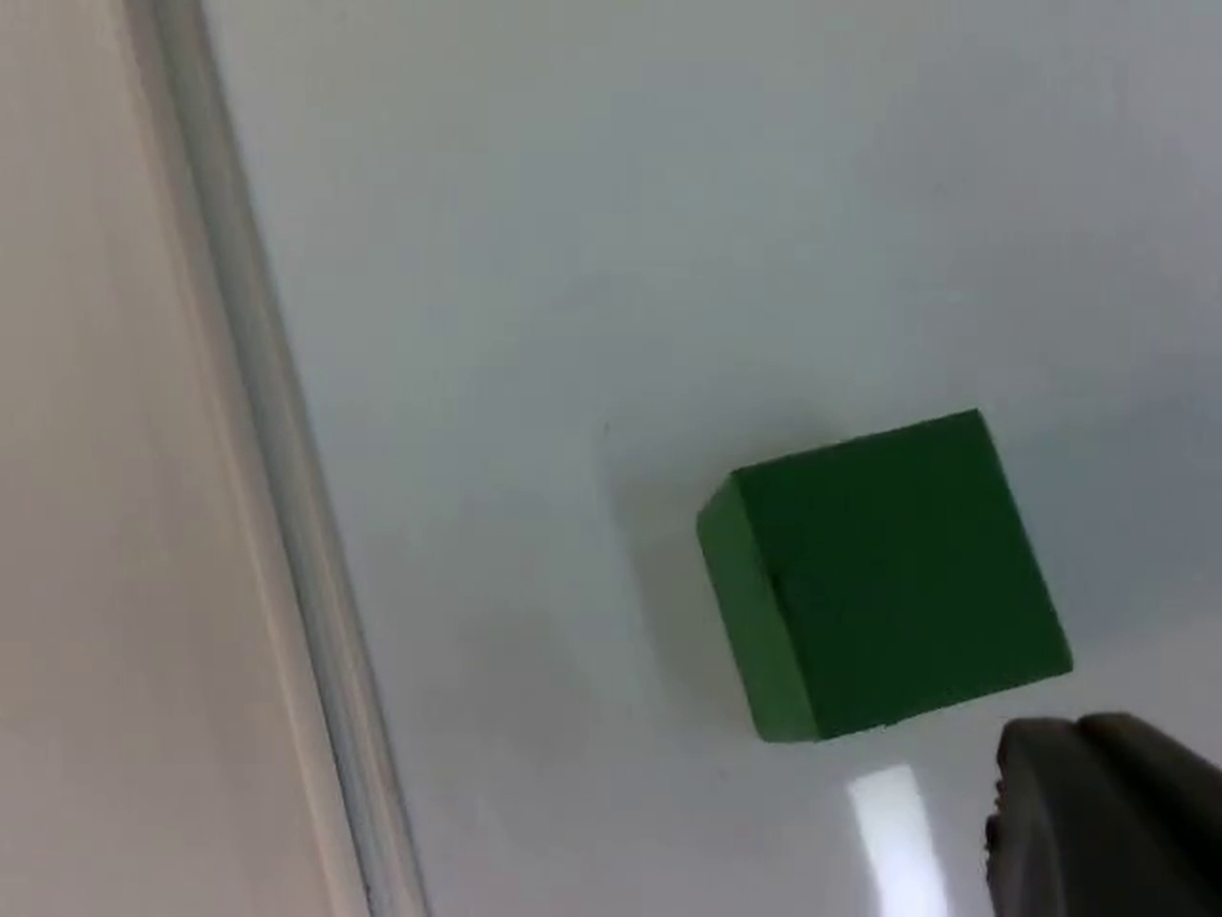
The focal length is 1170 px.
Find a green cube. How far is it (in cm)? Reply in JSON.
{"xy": [883, 570], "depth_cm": 21.0}
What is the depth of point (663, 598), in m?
0.255
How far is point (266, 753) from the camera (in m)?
0.237
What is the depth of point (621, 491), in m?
0.261
